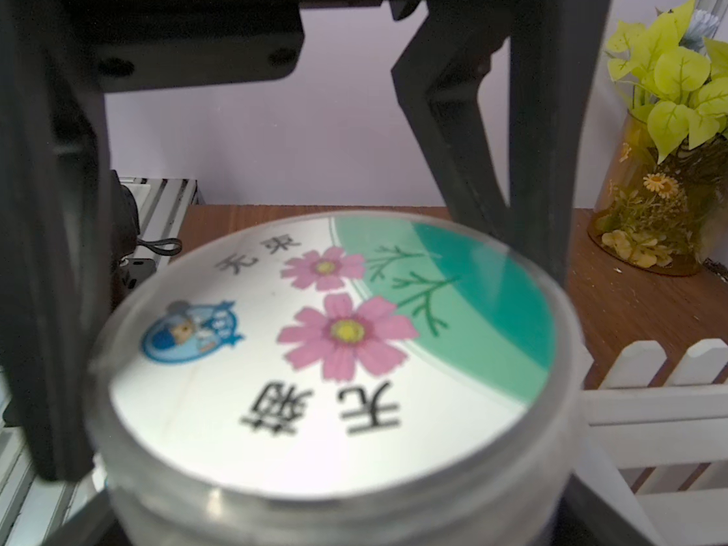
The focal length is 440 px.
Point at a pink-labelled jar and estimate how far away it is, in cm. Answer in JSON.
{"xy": [334, 414], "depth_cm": 5.8}
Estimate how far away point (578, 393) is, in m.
0.063
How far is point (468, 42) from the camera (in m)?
0.106
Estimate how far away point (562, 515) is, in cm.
8.2
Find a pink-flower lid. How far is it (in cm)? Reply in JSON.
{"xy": [338, 348], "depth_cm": 6.8}
